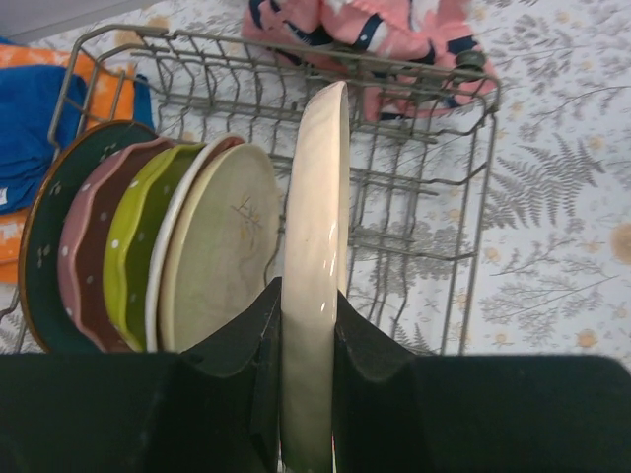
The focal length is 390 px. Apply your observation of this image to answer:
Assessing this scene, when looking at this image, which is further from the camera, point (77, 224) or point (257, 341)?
point (77, 224)

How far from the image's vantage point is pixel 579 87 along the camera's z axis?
1.479 ft

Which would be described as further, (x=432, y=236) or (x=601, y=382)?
(x=432, y=236)

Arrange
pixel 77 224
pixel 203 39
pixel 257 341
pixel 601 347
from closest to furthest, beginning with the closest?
pixel 257 341, pixel 77 224, pixel 601 347, pixel 203 39

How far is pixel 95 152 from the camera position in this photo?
29.7cm

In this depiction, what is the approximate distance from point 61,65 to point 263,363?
1.642ft

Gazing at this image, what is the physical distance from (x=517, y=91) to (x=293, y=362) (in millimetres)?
483

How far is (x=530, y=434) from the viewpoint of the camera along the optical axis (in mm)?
30

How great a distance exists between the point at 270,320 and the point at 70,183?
10.02 inches

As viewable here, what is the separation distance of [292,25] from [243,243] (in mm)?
221

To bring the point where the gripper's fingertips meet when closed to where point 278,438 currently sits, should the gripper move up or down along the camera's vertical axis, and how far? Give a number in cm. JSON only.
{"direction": "down", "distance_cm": 3.2}

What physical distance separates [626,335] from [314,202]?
47.2 centimetres

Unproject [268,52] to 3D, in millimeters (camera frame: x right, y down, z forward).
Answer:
(-47, -224, 460)

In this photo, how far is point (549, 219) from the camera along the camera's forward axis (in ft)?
1.418

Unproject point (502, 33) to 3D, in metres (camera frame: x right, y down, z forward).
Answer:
(0.237, -0.251, 0.466)

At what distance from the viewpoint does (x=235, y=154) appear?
296 mm

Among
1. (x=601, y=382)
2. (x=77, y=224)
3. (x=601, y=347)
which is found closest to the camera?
(x=601, y=382)

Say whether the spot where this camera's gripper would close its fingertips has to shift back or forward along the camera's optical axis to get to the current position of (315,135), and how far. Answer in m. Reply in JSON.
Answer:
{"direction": "back", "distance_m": 0.039}

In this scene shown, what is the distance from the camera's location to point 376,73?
40.4 cm

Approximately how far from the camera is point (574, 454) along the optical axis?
2.9 cm

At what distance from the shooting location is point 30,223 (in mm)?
252

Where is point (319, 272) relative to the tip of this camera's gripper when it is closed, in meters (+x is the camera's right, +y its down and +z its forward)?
(0.005, -0.010, -0.049)

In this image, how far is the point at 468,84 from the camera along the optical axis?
0.428 meters

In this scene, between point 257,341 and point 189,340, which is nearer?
point 257,341

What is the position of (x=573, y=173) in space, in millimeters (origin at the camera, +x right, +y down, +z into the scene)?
(304, -76, 437)

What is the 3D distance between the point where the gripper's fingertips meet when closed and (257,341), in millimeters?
65

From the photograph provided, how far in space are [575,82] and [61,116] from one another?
57.8 centimetres
